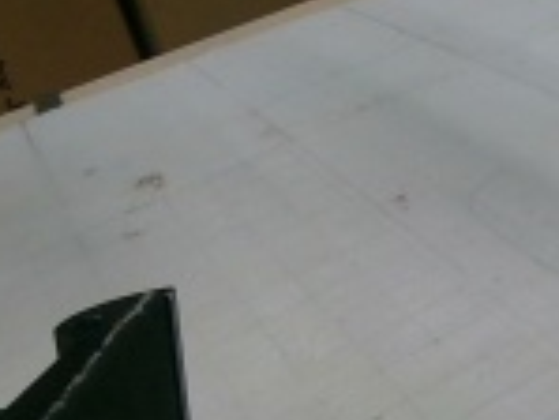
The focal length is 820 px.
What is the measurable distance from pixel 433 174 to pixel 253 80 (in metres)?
0.21

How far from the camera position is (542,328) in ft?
0.91

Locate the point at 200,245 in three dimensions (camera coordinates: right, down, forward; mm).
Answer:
(-35, 17, 396)

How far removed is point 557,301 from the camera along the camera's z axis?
0.940ft

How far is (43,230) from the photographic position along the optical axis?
0.46 meters

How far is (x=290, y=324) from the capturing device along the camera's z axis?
32.3cm

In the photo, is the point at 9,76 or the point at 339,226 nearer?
the point at 339,226

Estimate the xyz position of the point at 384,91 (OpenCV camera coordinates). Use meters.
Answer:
(0.064, -0.070, 0.494)

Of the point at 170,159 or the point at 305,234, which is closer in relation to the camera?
the point at 305,234

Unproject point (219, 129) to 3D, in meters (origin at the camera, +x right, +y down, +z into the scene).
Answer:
(-0.033, -0.047, 0.511)

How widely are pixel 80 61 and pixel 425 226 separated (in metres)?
1.38

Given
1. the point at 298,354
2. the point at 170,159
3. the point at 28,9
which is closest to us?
the point at 298,354

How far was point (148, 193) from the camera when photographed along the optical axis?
1.519 ft

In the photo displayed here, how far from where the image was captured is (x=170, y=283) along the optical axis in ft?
1.23

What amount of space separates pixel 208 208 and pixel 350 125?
0.10 metres

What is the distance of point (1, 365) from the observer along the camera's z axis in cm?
35.8

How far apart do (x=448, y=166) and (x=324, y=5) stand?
0.32 meters

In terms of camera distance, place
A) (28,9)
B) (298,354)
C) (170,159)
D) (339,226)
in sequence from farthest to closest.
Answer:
(28,9) → (170,159) → (339,226) → (298,354)

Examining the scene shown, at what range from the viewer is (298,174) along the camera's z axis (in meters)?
0.43

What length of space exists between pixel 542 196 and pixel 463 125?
9.0cm

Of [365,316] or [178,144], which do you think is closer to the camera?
[365,316]

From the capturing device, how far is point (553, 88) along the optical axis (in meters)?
0.44

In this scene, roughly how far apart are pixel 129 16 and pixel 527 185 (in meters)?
1.41
